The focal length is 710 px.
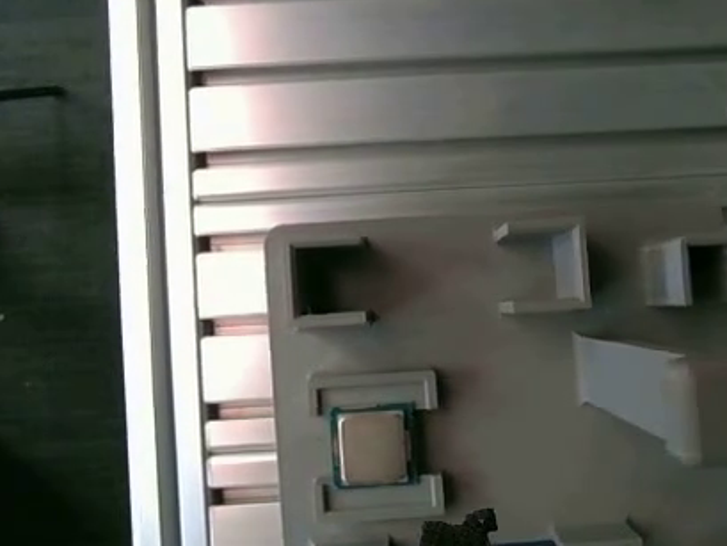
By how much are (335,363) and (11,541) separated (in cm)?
111.2

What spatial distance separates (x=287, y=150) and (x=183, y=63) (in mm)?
66

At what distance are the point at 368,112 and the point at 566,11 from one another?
109 millimetres

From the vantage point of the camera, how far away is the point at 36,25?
1.24 metres

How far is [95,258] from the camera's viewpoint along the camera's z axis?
47.76 inches

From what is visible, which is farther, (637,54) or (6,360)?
(6,360)

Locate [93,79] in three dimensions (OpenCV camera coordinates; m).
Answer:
(-0.460, -0.331, 1.230)

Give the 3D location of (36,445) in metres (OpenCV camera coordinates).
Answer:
(-0.543, 0.287, 1.202)

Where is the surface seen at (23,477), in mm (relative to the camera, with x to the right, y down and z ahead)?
(-563, 340, 1200)

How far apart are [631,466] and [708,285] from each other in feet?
0.30

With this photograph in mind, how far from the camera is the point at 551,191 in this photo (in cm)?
33.6

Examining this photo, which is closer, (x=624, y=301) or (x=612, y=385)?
(x=612, y=385)

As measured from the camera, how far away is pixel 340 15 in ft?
1.13

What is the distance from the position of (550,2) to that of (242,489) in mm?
279

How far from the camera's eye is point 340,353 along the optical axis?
0.33m

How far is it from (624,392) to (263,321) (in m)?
0.17

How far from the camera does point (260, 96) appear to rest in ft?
1.13

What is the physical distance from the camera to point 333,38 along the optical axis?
0.34m

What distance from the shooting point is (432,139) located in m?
0.34

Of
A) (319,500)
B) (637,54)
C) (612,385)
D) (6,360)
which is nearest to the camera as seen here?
(612,385)

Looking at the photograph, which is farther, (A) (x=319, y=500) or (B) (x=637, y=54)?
(B) (x=637, y=54)

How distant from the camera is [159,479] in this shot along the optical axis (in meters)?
0.34

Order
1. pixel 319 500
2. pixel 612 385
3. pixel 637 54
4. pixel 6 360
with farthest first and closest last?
pixel 6 360 → pixel 637 54 → pixel 319 500 → pixel 612 385
